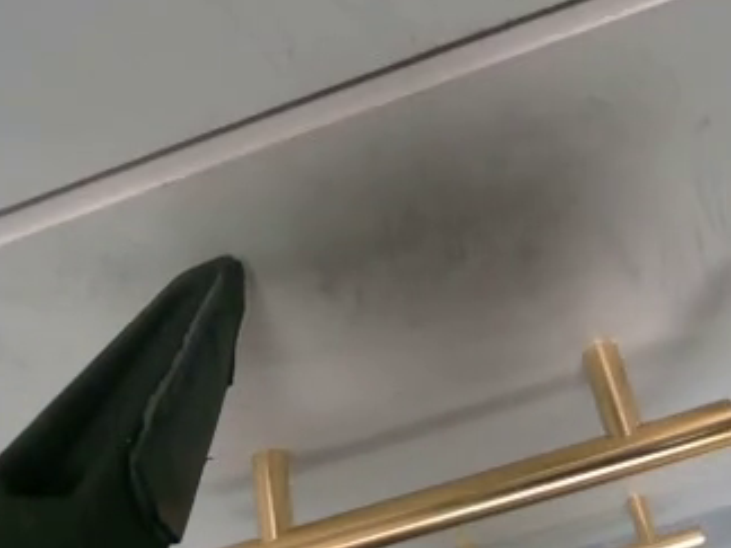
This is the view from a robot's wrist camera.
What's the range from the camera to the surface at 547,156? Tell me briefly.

Somewhere near 0.124 metres.

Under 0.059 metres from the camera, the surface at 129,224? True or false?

False

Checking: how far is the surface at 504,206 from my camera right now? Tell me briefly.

0.132 metres.

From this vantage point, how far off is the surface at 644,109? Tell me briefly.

Its depth is about 0.118 metres.

